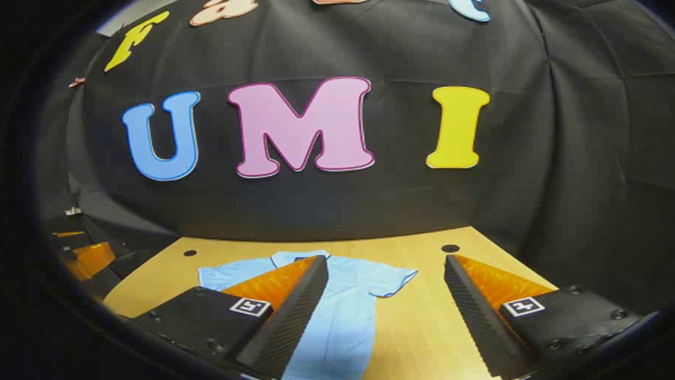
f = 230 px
Estimate the camera's range to the table at pixel 421,338. I need it in centimeters.

approx. 29.5 centimetres

How far is the surface at 391,30 located from the table at pixel 421,338? I need it in centimeters.

approx. 76.9 centimetres

Which has the lower depth value, the surface at 527,175 or the surface at 391,30?

the surface at 391,30

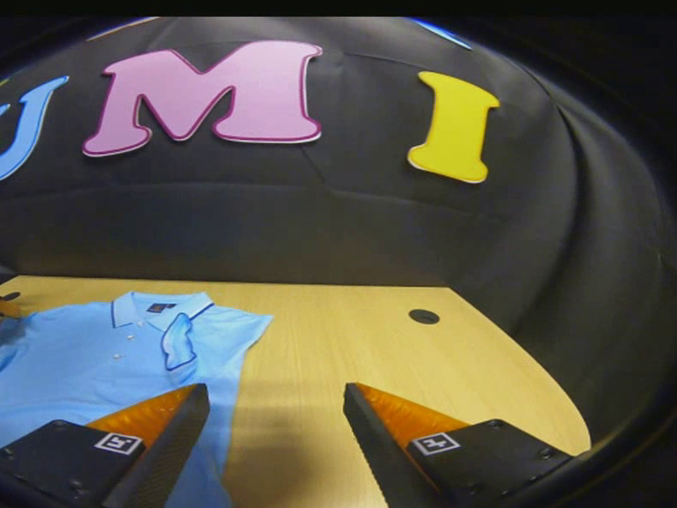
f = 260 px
Estimate the camera's range to the surface at 359,450. I need it in centimeters.

approx. 16.1 centimetres

How far is the surface at 139,437 located from the worktop at pixel 411,369? I need it in centimeters.

approx. 31.1 centimetres

Which has the lower depth value, the surface at 332,446 or the worktop at pixel 411,369?

the surface at 332,446

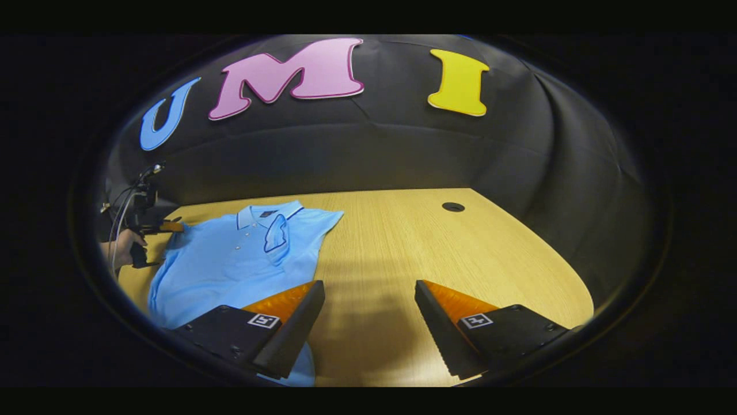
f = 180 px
Estimate the camera's range to the light blue short-sleeved polo shirt at pixel 230,262. I need it in centimeters.

approx. 22.7 centimetres

How far is the surface at 368,127 located from the light blue short-sleeved polo shirt at pixel 230,262? I need it in centimeters.

approx. 43.1 centimetres

Which has the lower depth value, the surface at 296,326 or the surface at 281,210?

the surface at 296,326

